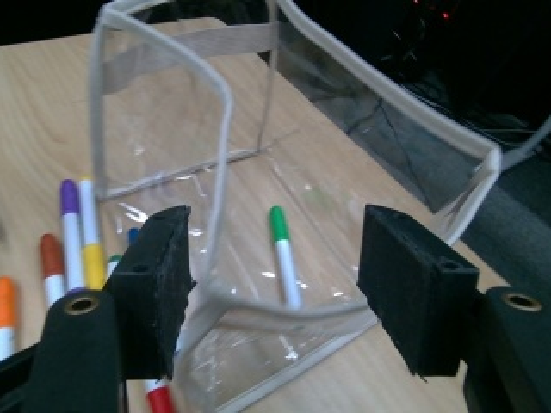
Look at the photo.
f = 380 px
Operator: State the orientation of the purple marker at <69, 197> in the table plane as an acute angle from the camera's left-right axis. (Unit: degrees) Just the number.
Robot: 70
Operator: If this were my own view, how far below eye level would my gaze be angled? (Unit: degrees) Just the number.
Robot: 49
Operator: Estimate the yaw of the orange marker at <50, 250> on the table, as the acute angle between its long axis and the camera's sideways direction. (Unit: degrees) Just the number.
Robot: 65
